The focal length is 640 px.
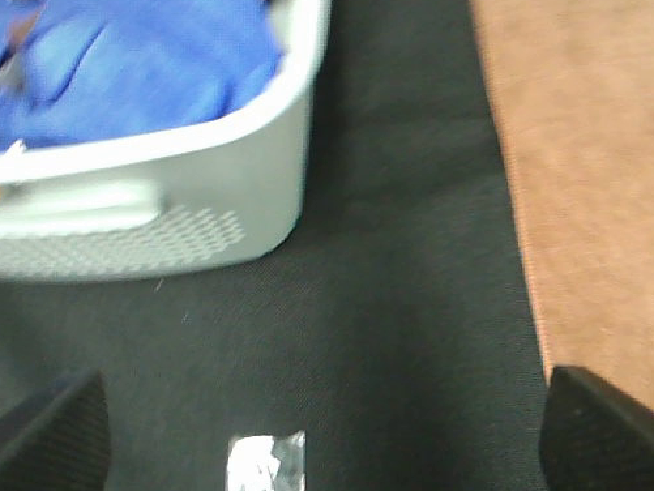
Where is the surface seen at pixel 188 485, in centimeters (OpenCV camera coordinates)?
(-8.0, 13.8, 37.4)

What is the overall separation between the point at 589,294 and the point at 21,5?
0.400 meters

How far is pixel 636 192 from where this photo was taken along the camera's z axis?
42.5cm

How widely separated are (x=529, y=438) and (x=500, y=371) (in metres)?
0.041

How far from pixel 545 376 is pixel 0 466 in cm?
35.7

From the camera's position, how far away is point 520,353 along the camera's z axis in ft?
1.297

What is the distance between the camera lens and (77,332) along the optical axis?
1.319 feet

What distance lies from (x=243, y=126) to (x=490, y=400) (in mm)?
243

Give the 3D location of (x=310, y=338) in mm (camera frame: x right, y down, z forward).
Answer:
(-11, 58, 400)

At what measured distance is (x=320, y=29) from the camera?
248 millimetres

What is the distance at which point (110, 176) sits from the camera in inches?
9.56

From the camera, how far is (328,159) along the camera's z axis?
1.429ft

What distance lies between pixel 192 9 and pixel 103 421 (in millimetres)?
332

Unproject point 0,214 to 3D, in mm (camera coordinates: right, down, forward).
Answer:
(-143, -13, 285)

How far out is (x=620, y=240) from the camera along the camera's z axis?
41.6 centimetres

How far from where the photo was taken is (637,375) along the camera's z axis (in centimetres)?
39.0

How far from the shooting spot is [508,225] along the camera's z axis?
16.55 inches

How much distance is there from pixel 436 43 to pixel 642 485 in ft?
1.354
